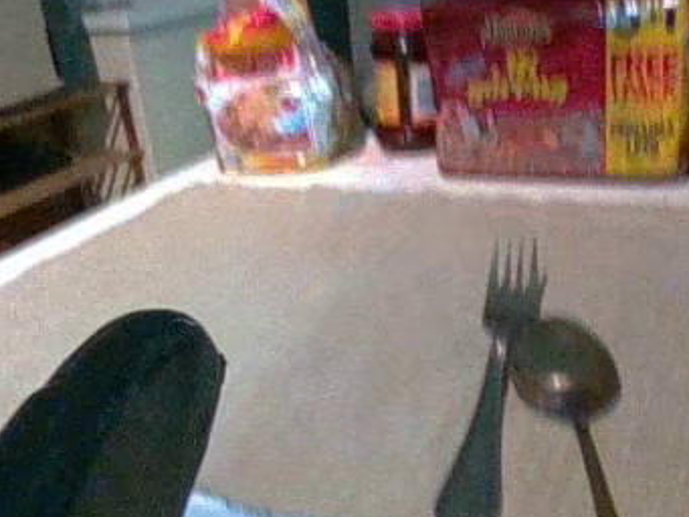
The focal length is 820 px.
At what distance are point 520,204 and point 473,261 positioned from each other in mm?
93

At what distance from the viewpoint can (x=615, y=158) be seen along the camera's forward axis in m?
0.523

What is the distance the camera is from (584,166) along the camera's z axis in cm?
53.3

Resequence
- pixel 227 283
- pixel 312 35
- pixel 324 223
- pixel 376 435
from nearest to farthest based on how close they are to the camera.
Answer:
pixel 376 435, pixel 227 283, pixel 324 223, pixel 312 35

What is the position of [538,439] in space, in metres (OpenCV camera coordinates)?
(0.067, 0.063, 0.277)

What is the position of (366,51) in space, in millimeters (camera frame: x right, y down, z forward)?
(19, -170, 684)

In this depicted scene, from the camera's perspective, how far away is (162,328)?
3.69 inches

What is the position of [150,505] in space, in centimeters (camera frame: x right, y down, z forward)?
(-1.9, 2.5, 8.2)

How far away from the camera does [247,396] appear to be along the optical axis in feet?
1.079

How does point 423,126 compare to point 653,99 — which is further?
point 423,126

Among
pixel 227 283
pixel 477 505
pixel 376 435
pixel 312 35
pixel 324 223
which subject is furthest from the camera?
pixel 312 35

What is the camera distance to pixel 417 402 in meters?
0.309

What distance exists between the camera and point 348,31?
0.700 m

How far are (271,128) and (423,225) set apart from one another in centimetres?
18.2

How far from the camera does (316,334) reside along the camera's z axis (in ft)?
1.226

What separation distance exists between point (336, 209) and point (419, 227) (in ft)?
0.236

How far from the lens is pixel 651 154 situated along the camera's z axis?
513mm

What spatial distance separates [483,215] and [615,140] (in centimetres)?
10.3

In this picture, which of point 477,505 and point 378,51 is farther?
point 378,51

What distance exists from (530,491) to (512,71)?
1.143 feet

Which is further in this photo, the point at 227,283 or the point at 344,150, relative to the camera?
the point at 344,150

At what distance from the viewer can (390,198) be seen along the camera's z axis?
0.552m

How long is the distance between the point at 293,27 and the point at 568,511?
0.464m
